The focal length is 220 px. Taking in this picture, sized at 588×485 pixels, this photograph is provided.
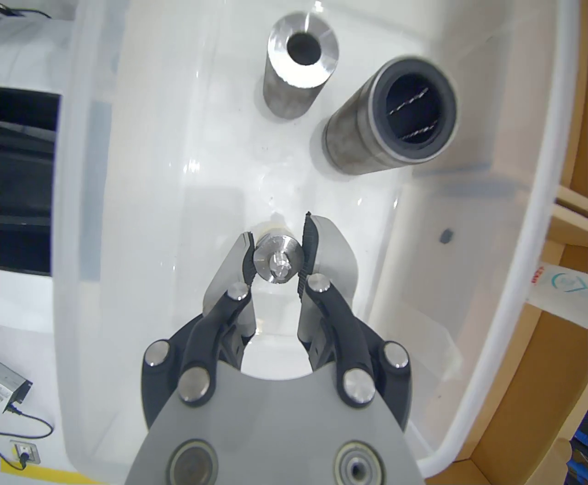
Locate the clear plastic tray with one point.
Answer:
[192,165]

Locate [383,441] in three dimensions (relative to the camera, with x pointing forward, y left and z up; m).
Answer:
(0.048, -0.022, -0.048)

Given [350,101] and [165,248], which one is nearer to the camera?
[350,101]

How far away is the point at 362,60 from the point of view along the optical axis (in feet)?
0.530

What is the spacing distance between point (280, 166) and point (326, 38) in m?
0.082

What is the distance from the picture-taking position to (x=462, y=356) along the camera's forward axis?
113 mm

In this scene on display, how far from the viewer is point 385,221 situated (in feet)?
0.614

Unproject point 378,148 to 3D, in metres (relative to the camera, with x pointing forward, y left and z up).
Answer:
(0.106, -0.045, 0.042)

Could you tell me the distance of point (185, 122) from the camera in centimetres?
15.4

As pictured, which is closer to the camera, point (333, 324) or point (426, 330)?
point (333, 324)

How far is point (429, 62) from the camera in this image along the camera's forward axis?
3.93 inches

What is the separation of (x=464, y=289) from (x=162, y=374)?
0.149m

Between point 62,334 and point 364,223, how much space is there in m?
0.190

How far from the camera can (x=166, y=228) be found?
0.165m

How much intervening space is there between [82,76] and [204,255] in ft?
0.423

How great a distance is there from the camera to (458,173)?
13.4cm

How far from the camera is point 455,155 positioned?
0.449ft

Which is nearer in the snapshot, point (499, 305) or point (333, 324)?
point (333, 324)
